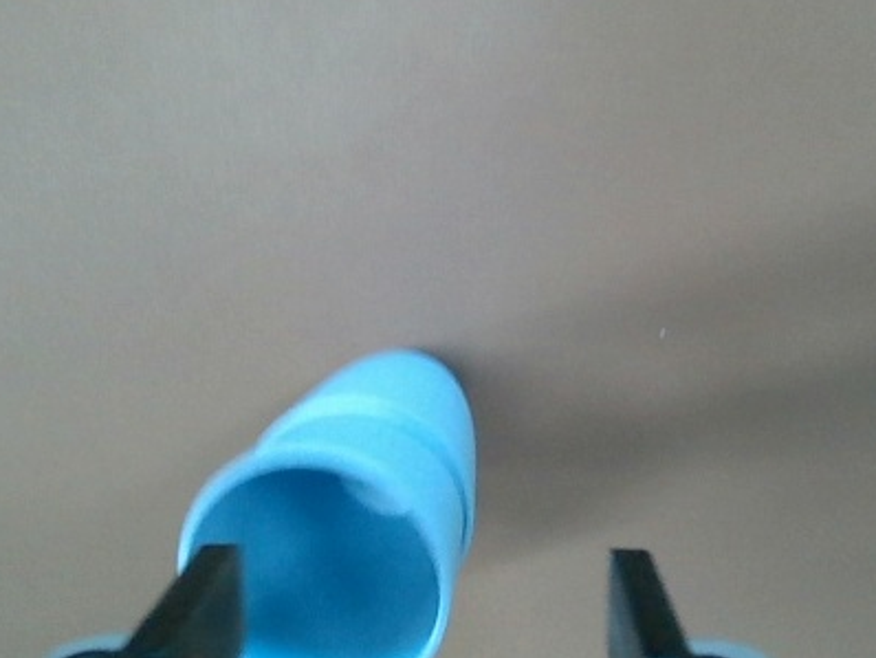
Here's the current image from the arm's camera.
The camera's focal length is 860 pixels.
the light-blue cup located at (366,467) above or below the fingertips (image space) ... Above
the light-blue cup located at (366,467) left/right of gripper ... Left
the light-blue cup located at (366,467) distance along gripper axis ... 0.06 meters
